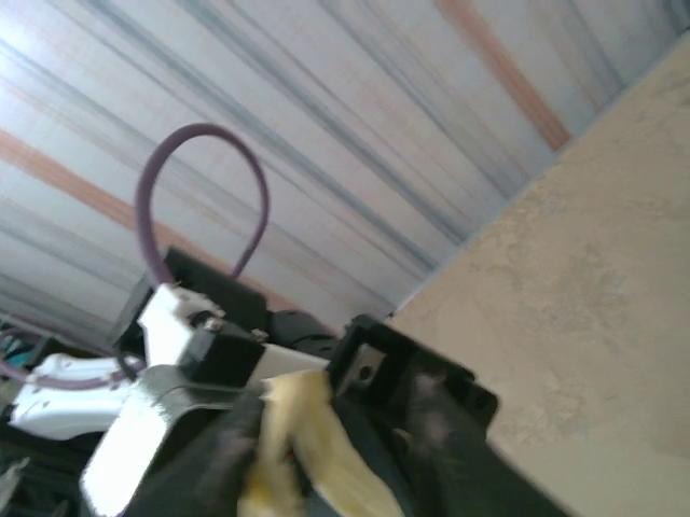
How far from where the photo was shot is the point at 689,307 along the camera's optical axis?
1.317ft

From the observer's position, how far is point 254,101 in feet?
1.914

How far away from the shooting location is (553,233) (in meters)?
0.565

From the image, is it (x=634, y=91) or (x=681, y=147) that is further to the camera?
(x=634, y=91)

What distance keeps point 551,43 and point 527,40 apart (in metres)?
0.039

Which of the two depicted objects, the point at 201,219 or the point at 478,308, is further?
the point at 201,219

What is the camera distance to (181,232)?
662mm

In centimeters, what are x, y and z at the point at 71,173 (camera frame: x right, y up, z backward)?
(-37.8, 11.4, -58.7)

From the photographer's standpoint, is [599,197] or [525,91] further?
[525,91]

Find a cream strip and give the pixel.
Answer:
(307, 447)

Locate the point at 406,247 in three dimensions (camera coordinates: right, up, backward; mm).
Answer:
(114, 15, -752)

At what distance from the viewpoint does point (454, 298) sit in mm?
639

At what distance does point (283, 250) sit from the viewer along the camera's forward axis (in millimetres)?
711

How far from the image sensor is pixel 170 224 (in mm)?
652

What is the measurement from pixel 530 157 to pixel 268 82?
0.439m

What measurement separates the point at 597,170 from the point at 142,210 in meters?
0.584

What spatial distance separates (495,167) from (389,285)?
27.6 centimetres

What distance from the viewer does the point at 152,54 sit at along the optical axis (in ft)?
1.744
